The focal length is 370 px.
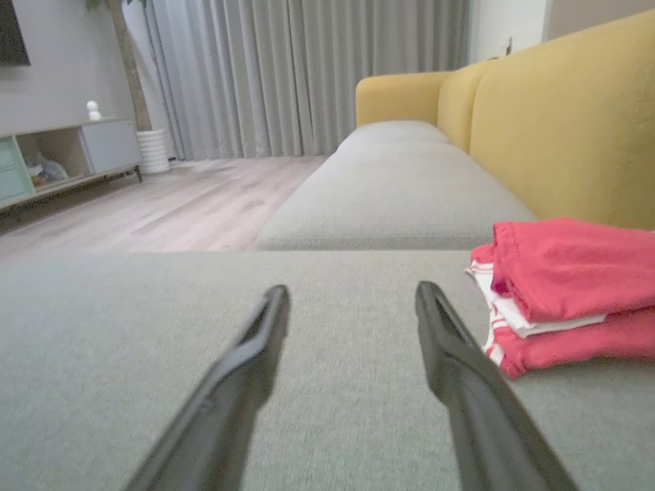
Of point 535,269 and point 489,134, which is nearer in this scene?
point 535,269

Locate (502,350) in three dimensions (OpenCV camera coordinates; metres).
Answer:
(0.124, 0.075, 0.252)

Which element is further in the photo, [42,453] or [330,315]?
[330,315]

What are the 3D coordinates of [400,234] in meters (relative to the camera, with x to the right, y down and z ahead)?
(0.127, -0.018, 0.639)

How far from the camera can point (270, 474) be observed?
0.646 feet

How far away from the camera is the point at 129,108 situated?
326.7 cm

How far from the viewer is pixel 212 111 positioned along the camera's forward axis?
12.326 ft

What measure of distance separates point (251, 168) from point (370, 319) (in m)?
3.071

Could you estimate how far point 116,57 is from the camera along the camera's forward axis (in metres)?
3.145

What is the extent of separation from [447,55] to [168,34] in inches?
100.93

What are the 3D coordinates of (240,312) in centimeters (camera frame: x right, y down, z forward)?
(-8.1, 6.4, 34.8)

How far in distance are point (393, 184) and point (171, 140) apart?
366.0cm

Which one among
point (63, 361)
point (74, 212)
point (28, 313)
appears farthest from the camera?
point (74, 212)

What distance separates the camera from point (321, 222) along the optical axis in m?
0.694

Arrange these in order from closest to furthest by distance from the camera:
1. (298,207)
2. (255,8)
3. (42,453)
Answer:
(42,453), (298,207), (255,8)

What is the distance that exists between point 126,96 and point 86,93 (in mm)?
420

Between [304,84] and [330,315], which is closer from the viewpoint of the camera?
[330,315]

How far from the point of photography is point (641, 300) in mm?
237

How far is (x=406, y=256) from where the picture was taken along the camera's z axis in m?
0.462

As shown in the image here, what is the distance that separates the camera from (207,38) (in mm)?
3523

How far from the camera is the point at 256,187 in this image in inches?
100.80

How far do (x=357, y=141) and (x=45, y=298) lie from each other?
1476mm

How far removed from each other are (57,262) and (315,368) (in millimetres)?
468
